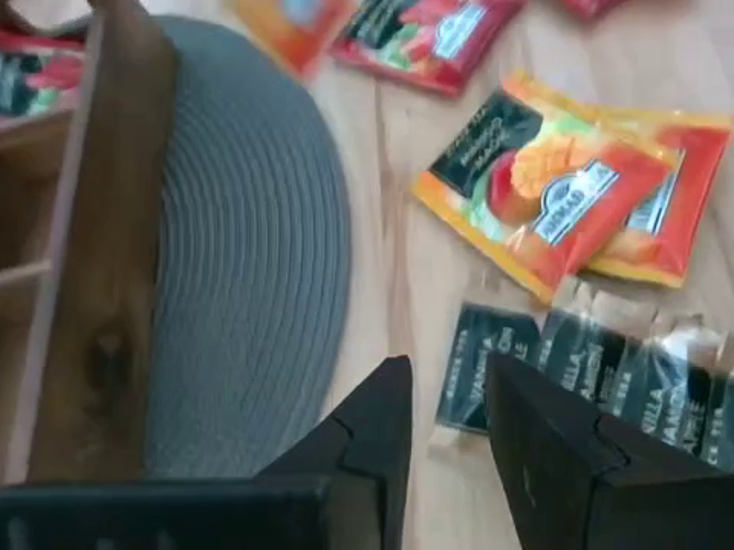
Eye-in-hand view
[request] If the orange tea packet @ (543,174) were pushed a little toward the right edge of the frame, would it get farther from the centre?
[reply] Yes.
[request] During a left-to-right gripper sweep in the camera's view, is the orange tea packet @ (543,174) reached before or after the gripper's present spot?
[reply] After.
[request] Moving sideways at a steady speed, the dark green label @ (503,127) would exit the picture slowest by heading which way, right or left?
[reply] Left.
